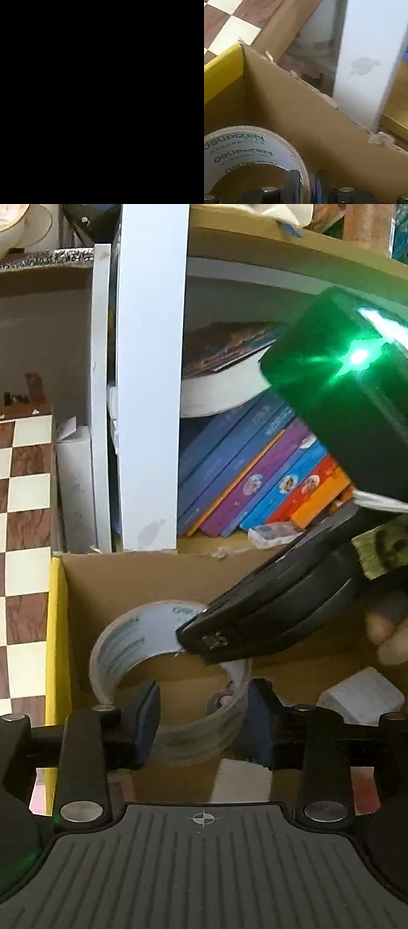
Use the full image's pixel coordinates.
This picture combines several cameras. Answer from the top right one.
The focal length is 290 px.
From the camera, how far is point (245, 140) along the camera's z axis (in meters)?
0.156

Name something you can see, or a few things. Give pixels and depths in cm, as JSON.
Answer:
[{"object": "cardboard box", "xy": [353, 144], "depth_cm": 15.5}]

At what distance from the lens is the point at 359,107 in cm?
21.6

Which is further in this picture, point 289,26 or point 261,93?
point 289,26

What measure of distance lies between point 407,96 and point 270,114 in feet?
0.438

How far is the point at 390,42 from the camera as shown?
164 millimetres

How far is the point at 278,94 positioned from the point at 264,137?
0.107 feet

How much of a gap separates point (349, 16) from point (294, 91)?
5.8 centimetres

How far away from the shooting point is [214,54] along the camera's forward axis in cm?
19.6

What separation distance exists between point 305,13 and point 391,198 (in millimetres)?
153

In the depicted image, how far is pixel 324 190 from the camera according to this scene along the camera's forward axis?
105 mm

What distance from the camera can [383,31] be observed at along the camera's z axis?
0.530ft

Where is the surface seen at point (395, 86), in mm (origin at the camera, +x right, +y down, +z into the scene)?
(85, -15, 262)

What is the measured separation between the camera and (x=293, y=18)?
0.212 metres

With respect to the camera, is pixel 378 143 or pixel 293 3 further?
pixel 293 3

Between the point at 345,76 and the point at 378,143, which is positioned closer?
the point at 378,143

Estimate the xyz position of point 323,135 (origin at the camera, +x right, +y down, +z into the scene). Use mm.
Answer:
(10, 20, 169)

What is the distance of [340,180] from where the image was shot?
0.617 ft
